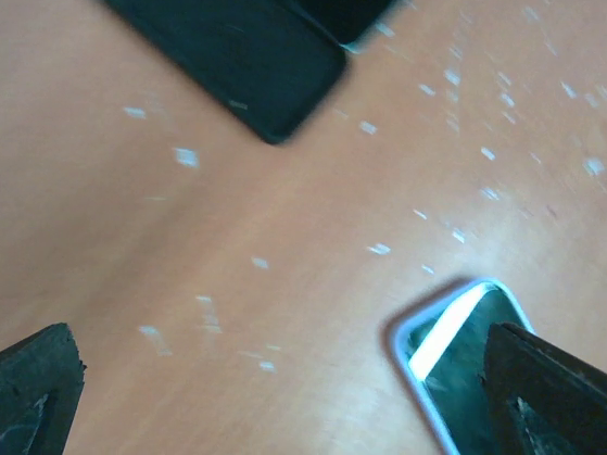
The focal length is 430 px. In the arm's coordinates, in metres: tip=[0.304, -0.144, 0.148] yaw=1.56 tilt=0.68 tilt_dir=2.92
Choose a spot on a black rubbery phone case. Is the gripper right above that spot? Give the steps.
Black rubbery phone case: pixel (228, 28)
Where the gripper would land: (239, 318)
Error right in the picture ≈ -0.010 m
Error up in the picture ≈ 0.165 m
Picture right, in the arm's axes = (cos(yaw), sin(yaw)) = (cos(1.56), sin(1.56)) = (0.011, 1.000)
Picture up, in the arm's axes = (-sin(yaw), cos(yaw)) = (-1.000, 0.011)
Move = error right · picture right + error up · picture up = -0.010 · (0.011, 1.000) + 0.165 · (-1.000, 0.011) = (-0.165, -0.008) m
Goal = tip + move = (0.304, -0.144) + (-0.165, -0.008) = (0.139, -0.152) m
Distance to move = √((-0.165)² + (-0.008)²) = 0.165 m
Lined up (within 0.02 m)? 0.165 ≥ 0.02, so no
